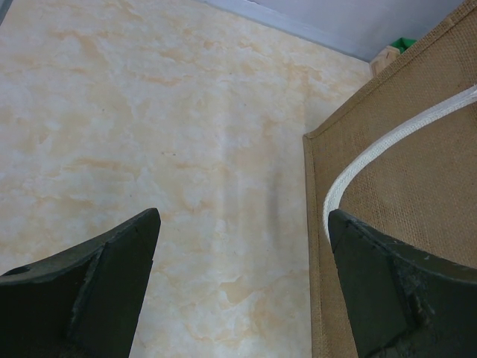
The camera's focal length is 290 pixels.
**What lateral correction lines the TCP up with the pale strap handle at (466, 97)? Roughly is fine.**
It's 16cm to the right.

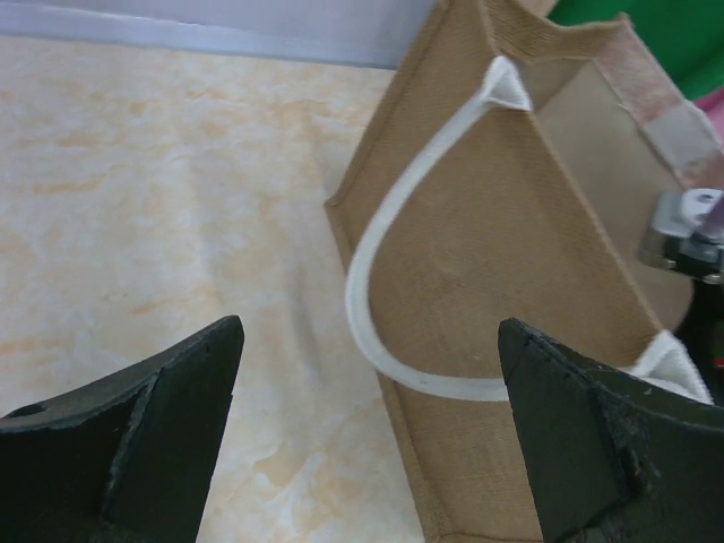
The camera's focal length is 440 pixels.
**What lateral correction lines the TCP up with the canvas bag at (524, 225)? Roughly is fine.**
It's 8cm to the right.

